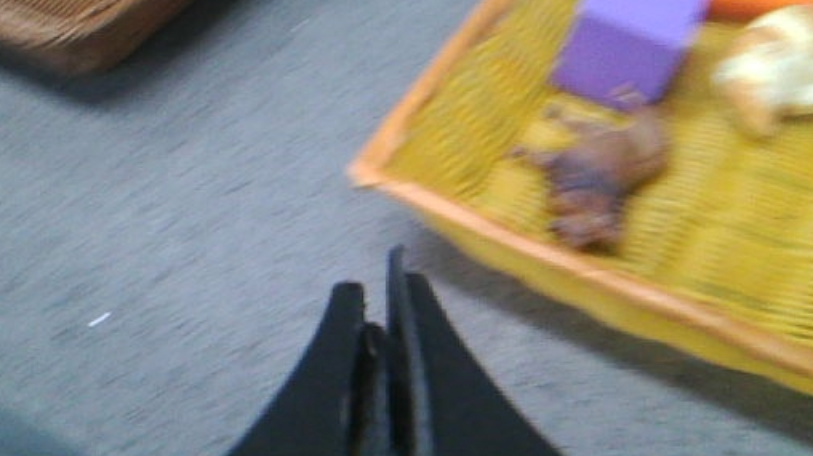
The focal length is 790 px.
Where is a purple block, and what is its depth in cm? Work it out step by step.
Position in the image: (640, 13)
Endpoints: (578, 12), (682, 57)
Size in pixels = √((682 - 578)² + (57 - 12)²) = 113 px
Physical size ≈ 5.9 cm
Depth = focal length · physical size / size in pixels = 790 · 5.9 / 113 = 41.2 cm
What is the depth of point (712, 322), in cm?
29.2
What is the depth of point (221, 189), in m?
0.443
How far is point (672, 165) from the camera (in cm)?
43.1
